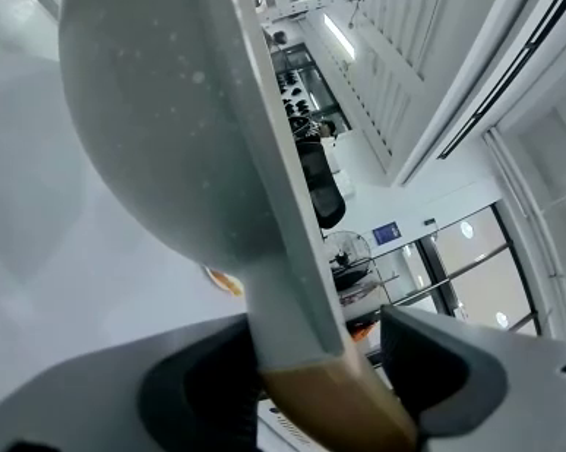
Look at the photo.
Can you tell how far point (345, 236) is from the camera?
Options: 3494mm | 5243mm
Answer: 3494mm
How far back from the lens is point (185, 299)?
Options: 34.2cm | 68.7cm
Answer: 34.2cm
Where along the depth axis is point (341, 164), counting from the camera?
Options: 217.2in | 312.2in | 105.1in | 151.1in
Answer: 151.1in
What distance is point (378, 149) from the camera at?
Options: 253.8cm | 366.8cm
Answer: 366.8cm
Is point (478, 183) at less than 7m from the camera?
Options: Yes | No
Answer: Yes
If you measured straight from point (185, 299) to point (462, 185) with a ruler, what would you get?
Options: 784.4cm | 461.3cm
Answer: 461.3cm
